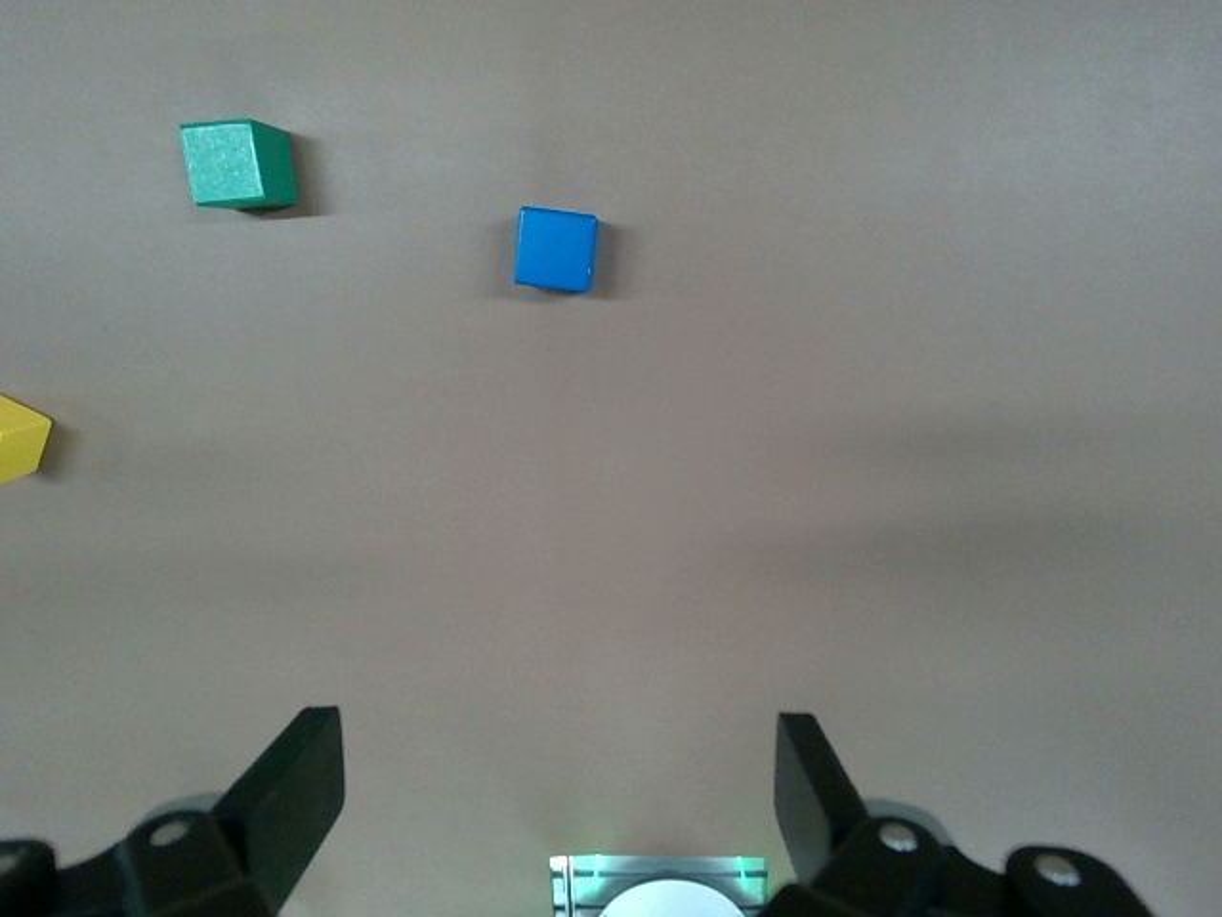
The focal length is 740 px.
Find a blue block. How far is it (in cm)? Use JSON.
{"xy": [558, 239], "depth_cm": 48.0}
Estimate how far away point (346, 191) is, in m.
0.524
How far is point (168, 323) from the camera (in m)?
0.552
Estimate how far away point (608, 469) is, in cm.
56.9
